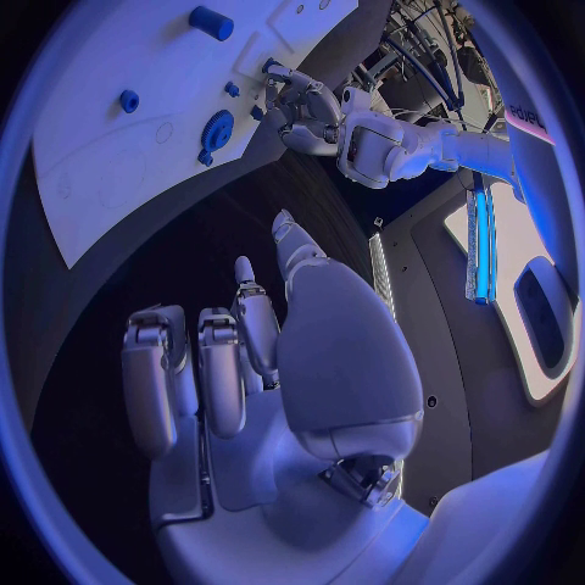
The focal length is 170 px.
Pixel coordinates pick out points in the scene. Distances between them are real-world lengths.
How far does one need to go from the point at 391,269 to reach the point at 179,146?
82.58 inches

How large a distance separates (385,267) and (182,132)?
7.166 feet

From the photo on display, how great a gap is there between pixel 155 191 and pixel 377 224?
276.1 centimetres

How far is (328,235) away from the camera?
143.7 cm

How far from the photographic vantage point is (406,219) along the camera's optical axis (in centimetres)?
187.4

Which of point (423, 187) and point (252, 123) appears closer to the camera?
point (252, 123)

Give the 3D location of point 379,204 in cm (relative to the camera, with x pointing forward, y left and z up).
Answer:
(212.6, -139.1, 106.1)

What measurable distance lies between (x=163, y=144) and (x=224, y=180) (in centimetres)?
30.3

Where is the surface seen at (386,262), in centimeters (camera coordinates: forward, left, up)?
(186.2, -126.6, 29.7)

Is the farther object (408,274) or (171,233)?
(408,274)

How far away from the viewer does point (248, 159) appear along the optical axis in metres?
0.440

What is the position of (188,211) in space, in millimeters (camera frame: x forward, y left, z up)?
(340, 241, 157)

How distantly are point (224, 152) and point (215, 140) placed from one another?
0.099 metres

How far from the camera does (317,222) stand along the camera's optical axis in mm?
1373

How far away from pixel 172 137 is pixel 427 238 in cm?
221.9

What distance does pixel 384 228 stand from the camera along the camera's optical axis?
2239 mm

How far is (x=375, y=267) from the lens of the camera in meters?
2.008

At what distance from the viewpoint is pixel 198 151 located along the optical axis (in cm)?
21.2

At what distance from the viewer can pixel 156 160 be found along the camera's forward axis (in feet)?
0.484

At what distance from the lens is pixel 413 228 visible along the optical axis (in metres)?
1.695
